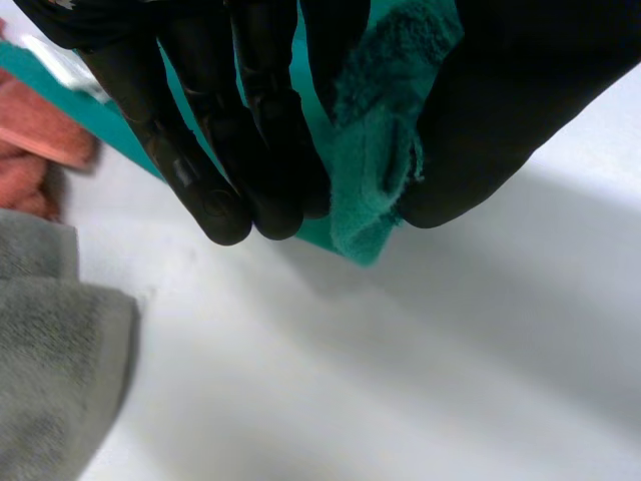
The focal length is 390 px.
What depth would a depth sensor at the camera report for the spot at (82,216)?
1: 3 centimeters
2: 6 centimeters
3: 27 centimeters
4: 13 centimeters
3

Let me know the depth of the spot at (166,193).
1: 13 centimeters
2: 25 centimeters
2

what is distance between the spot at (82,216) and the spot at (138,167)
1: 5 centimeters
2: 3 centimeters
1

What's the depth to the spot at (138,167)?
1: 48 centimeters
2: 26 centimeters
2

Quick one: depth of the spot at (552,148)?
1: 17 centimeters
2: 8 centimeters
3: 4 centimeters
1

